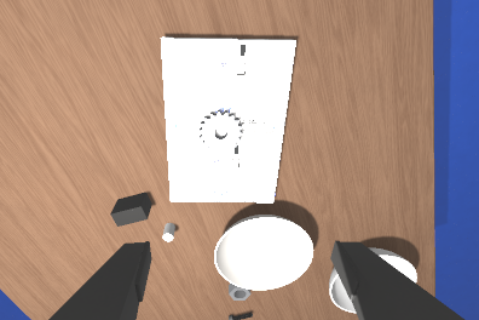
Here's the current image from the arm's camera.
Aiming the tool tip at the bowl at (263, 252) without moving forward requires 7.5 cm to the right and 28.7 cm down.
The lateral shift required before the jaws line up with the cap at (168, 232) is 6.9 cm to the left.
The book at (234, 89) is located 26.7 cm from the end effector's fingertips.
